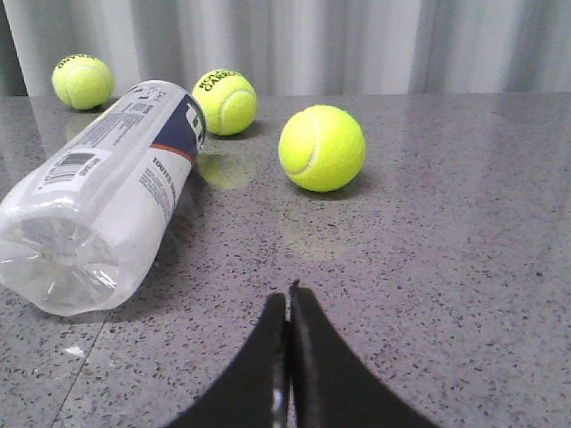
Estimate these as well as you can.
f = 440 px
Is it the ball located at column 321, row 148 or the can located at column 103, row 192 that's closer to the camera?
The can
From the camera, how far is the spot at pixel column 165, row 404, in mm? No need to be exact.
175 mm
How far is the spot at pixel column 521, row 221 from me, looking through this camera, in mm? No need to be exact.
299 mm
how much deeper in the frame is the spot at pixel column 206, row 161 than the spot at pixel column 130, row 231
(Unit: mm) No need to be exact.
197 mm
